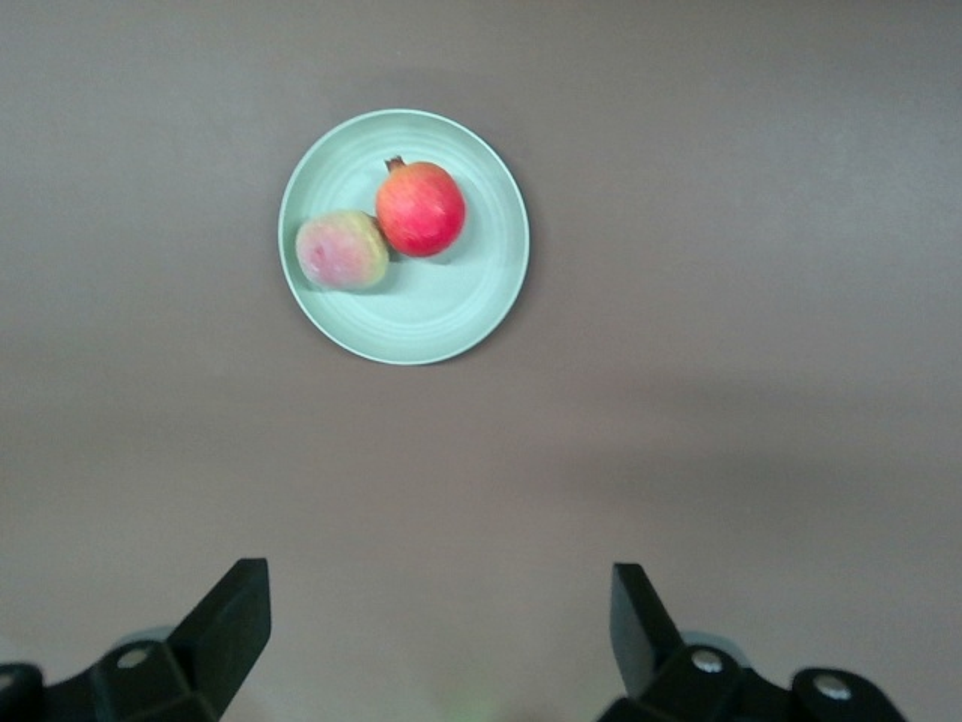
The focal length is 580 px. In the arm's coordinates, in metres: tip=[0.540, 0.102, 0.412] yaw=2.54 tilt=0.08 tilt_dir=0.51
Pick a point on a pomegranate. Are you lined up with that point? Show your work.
Pomegranate: at (418, 203)
Where the gripper would land: (484, 345)
Gap right in the image ≈ -0.049 m
Gap up in the image ≈ 0.129 m
Image right, in the arm's axes = (cos(yaw), sin(yaw)) = (cos(2.54), sin(2.54)) = (-0.824, 0.566)
Image up, in the arm's axes = (-sin(yaw), cos(yaw)) = (-0.566, -0.824)
Move = gap right · image right + gap up · image up = -0.049 · (-0.824, 0.566) + 0.129 · (-0.566, -0.824) = (-0.033, -0.134) m
Target = tip + move = (0.540, 0.102) + (-0.033, -0.134) = (0.507, -0.032) m
Length of the move = √((-0.033)² + (-0.134)²) = 0.138 m
Lined up (within 0.02 m)? 0.138 ≥ 0.02, so no
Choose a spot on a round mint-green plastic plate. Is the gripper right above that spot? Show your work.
Round mint-green plastic plate: at (436, 304)
Where the gripper would land: (484, 345)
Gap right in the image ≈ -0.045 m
Gap up in the image ≈ 0.041 m
Image right, in the arm's axes = (cos(yaw), sin(yaw)) = (cos(2.54), sin(2.54)) = (-0.824, 0.566)
Image up, in the arm's axes = (-sin(yaw), cos(yaw)) = (-0.566, -0.824)
Move = gap right · image right + gap up · image up = -0.045 · (-0.824, 0.566) + 0.041 · (-0.566, -0.824) = (0.014, -0.059) m
Target = tip + move = (0.540, 0.102) + (0.014, -0.059) = (0.554, 0.043) m
Length of the move = √(0.014² + (-0.059)²) = 0.061 m
Lined up (within 0.02 m)? 0.061 ≥ 0.02, so no
